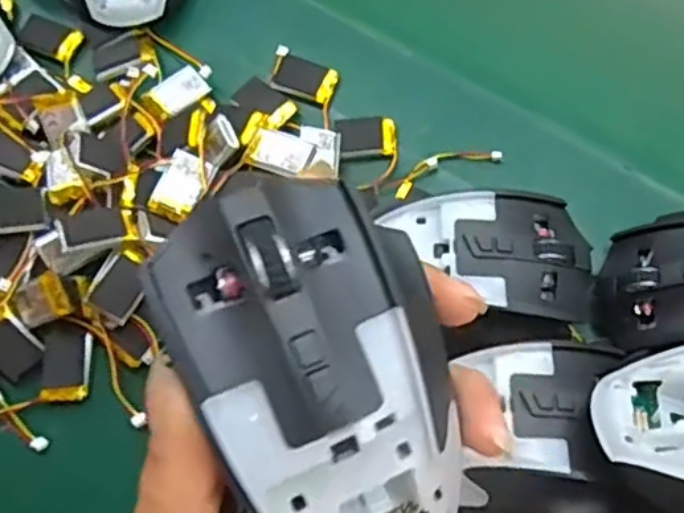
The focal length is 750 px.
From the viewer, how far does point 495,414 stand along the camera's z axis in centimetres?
21.4

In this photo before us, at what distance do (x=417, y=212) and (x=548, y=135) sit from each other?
0.340 feet

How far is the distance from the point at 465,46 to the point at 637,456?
275 millimetres

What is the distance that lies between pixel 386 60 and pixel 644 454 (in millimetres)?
250

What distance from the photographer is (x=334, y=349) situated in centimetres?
18.7

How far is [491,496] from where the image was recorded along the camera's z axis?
0.934 feet

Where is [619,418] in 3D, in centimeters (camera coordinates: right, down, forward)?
(10.2, 6.0, 26.8)

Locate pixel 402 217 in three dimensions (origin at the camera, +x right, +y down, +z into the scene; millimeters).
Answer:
(27, -17, 327)

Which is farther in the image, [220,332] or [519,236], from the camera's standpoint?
[519,236]

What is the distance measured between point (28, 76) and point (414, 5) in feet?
0.696

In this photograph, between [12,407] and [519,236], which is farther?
[12,407]

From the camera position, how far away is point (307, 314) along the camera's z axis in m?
0.187

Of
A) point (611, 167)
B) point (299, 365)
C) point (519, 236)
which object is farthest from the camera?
point (611, 167)

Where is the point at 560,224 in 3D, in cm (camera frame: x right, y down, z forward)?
(10.0, -1.5, 33.3)

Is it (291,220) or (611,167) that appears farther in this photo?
(611,167)

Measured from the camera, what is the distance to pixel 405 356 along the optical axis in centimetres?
19.3

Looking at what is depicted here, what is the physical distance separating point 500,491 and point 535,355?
2.15 inches

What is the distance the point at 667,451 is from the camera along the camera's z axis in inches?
10.02

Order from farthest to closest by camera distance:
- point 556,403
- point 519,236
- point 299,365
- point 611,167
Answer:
1. point 611,167
2. point 519,236
3. point 556,403
4. point 299,365

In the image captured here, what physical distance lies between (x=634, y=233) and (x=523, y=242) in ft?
0.199

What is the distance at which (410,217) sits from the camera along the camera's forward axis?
0.326 metres

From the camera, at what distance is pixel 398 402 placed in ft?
0.628

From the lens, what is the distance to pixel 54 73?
0.436 m
